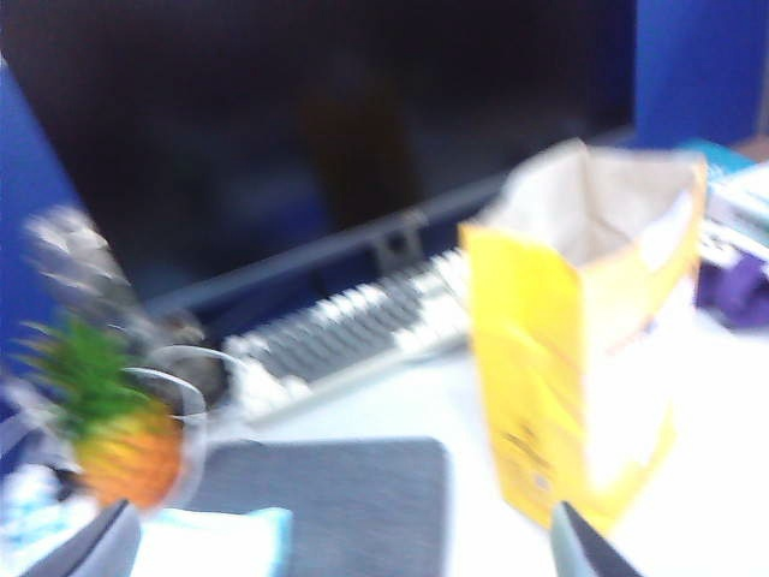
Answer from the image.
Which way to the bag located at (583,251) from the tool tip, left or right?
Right.
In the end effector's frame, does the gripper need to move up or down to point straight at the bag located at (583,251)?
Down.
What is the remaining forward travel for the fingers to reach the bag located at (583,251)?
About 0.35 meters.
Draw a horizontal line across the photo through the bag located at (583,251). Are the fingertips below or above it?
Below.
